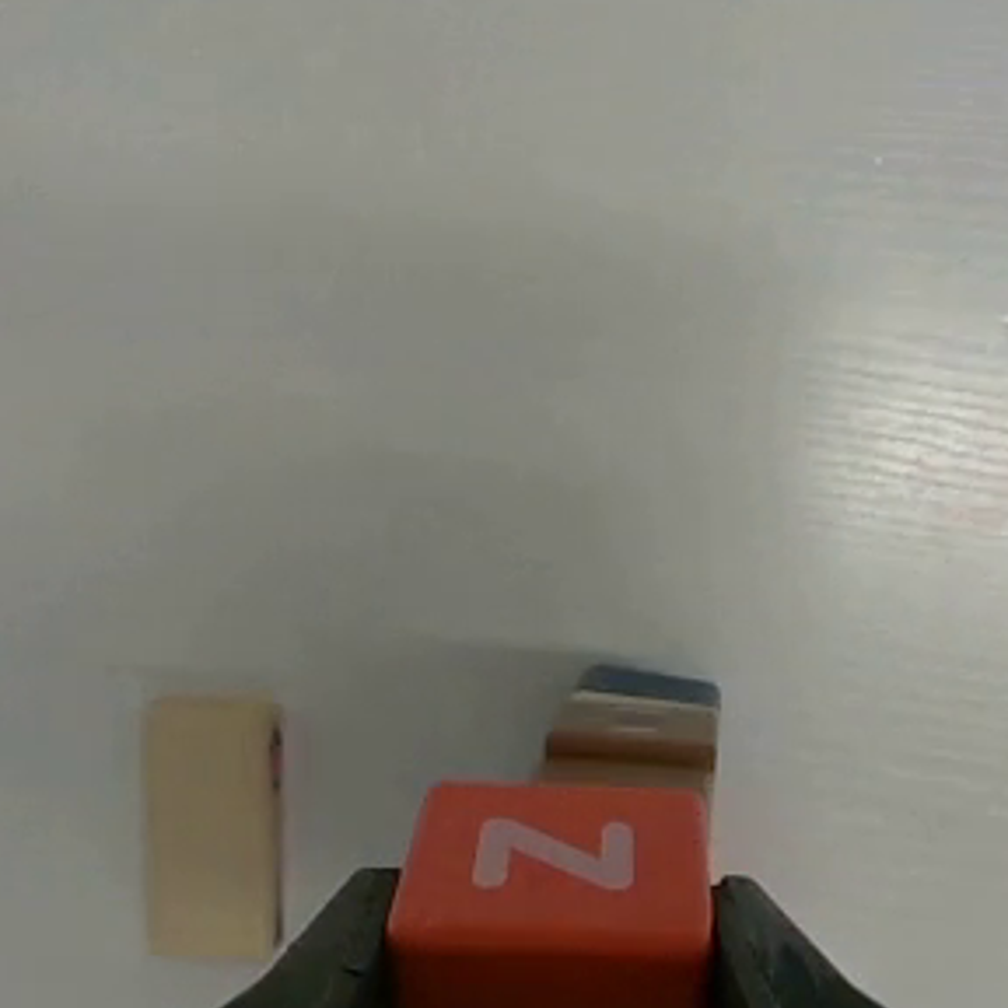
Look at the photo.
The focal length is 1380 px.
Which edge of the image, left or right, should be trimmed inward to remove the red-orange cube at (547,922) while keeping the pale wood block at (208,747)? Right.
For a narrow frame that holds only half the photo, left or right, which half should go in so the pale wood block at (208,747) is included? Left.
